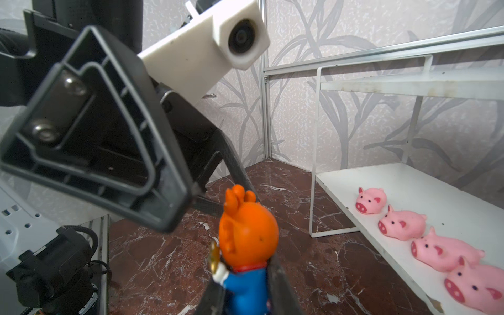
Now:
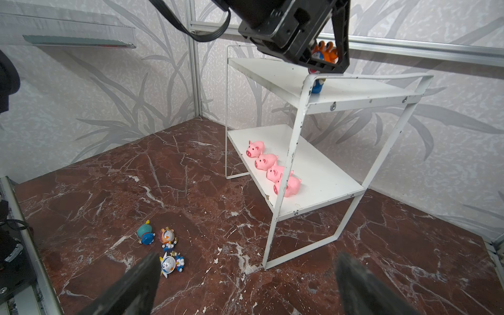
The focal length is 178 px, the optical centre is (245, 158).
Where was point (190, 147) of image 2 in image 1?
[262, 192]
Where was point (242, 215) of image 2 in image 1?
[347, 304]
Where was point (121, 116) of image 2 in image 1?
hidden
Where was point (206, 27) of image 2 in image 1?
[279, 70]
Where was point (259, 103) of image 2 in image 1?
[344, 139]
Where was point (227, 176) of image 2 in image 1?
[312, 232]
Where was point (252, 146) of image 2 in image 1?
[368, 197]
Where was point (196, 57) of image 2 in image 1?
[267, 101]
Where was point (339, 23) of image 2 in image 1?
moved
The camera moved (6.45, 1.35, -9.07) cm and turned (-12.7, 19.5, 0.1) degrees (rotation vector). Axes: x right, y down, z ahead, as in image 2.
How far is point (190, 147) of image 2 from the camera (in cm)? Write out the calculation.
Same point in image 1: (262, 192)
Lens distortion: small
Without the rotation = (262, 192) rotated by (12.7, -19.5, -0.1) degrees = (200, 152)
Disparity in x = 200 - 190 = 10 px
Pixels from centre = 200 - 245 = -45 px
Depth = (focal length · move right - pixels from centre · move ahead) / disparity = (178 · 6.45 - (-45) · (-9.07)) / 10 = (1148.1 - 408.15) / 10 = 739.95 / 10 = 74.0 cm
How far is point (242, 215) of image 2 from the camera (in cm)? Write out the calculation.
Same point in image 1: (347, 304)
Lens distortion: small, but non-square pixels can throw off triangulation
Depth by eye ≈ 48.3 cm
